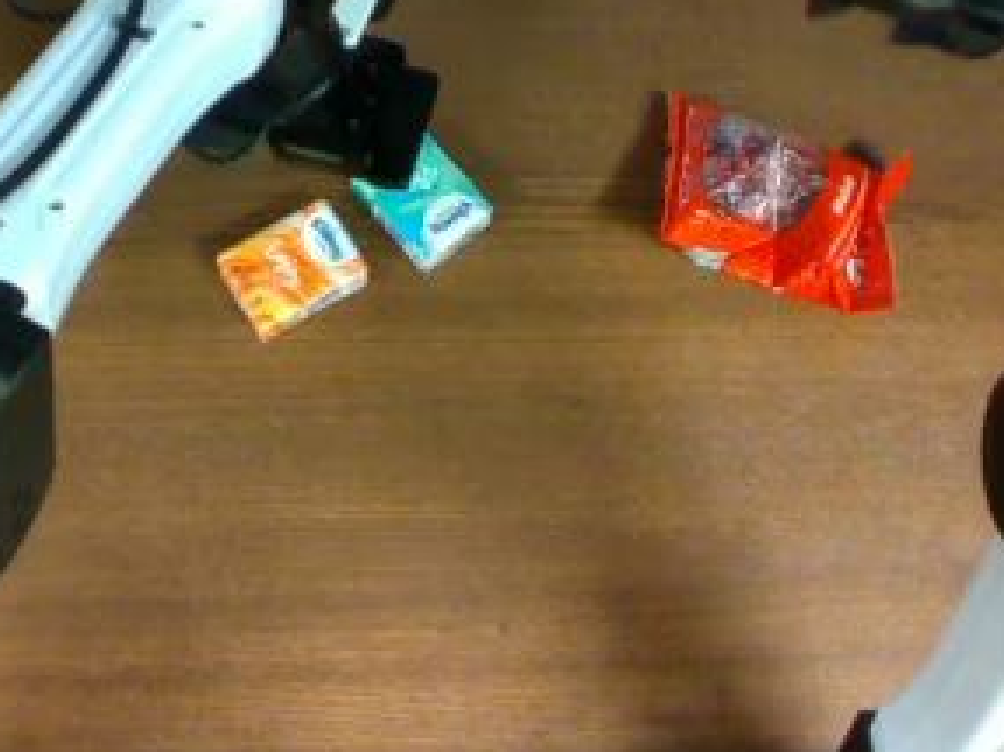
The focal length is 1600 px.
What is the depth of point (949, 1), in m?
0.70
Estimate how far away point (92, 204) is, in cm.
52.7
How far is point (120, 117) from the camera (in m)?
0.54
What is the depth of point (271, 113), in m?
0.75
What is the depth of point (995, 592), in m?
0.59
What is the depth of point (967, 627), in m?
0.62
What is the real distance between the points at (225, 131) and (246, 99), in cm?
3.7
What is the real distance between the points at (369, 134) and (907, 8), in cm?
24.9
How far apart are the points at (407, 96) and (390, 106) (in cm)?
3.3
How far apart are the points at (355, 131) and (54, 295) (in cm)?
28.2
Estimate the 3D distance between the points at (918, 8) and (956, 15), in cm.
1.6
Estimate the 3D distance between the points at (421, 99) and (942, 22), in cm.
24.3
